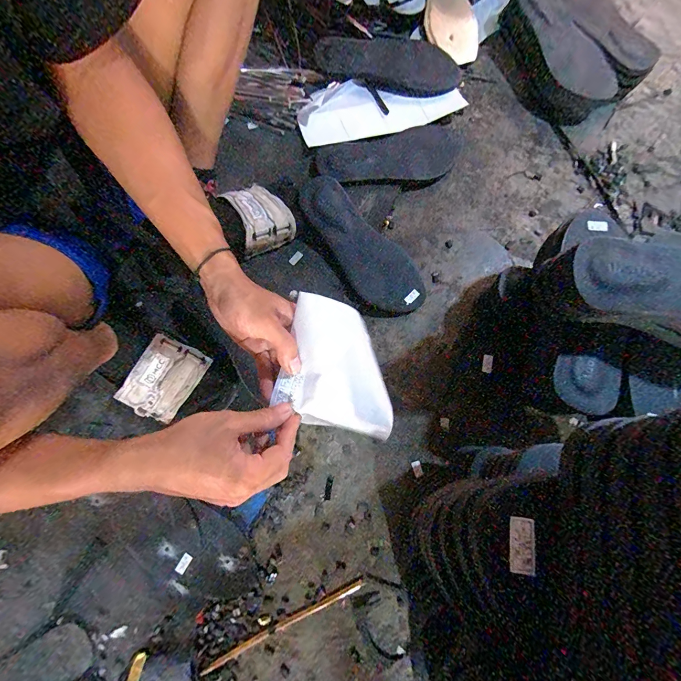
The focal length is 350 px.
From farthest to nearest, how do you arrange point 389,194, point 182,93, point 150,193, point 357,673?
point 389,194, point 357,673, point 182,93, point 150,193

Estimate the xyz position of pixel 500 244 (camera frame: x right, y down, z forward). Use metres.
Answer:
(0.261, -0.156, 0.569)

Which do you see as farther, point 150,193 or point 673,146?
point 673,146

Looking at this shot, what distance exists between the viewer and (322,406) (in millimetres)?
342

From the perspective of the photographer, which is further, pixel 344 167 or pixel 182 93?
pixel 344 167

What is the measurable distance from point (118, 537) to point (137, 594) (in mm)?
76

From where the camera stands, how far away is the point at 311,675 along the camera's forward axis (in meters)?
0.45

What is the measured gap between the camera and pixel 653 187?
1.912 feet

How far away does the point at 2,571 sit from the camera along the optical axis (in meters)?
0.46

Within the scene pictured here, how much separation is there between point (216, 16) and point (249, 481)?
484 millimetres

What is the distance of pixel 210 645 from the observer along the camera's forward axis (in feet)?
1.49

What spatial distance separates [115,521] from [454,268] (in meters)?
0.61

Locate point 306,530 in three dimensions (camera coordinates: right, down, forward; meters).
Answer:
(-0.048, 0.266, 0.488)

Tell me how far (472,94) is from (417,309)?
0.42m

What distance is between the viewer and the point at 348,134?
59.6cm

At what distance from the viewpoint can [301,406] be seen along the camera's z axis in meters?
0.34

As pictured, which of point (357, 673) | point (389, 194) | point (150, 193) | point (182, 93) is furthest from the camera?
point (389, 194)

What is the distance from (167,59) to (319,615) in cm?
70.2

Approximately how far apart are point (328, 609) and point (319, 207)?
578mm

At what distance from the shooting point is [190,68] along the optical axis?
15.69 inches

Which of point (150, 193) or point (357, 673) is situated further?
point (357, 673)

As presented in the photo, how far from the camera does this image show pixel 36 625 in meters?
0.45

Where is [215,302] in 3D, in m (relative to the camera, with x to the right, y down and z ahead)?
(-0.121, -0.037, 0.340)
